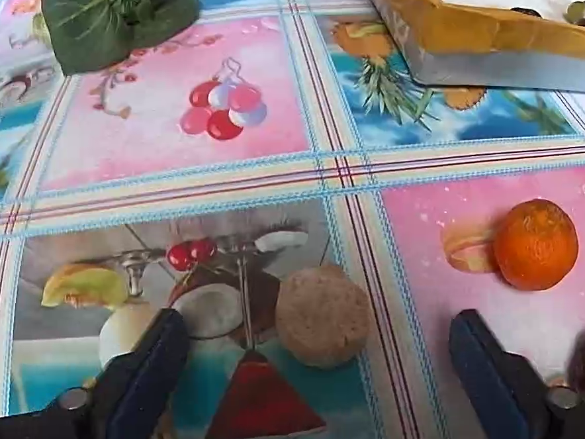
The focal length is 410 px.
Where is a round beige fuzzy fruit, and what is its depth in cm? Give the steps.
Pixel: (326, 320)
Endpoints: (313, 268), (333, 367)
Span in pixels = √((333 − 313)² + (367 − 268)²) = 101 px
True span ≈ 2.9 cm
Distance from the camera = focal length × true span / span in pixels = 410 × 2.9 / 101 = 11.8 cm
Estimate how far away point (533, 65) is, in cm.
18.5
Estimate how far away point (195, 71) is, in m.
0.20
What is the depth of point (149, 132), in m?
0.17
